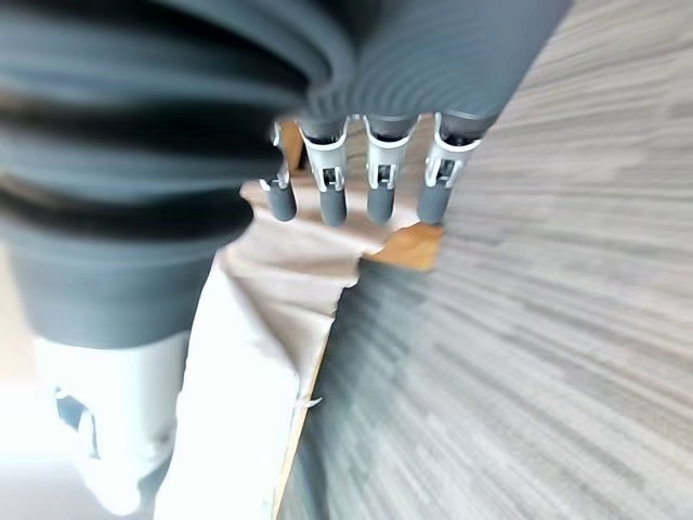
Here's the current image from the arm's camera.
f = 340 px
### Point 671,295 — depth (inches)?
17.3 in

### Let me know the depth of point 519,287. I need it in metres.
0.637 m

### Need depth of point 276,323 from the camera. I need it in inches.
30.2 in

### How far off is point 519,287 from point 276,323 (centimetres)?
49.6 cm

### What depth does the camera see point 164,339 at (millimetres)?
118 mm

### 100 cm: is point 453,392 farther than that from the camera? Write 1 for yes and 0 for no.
0

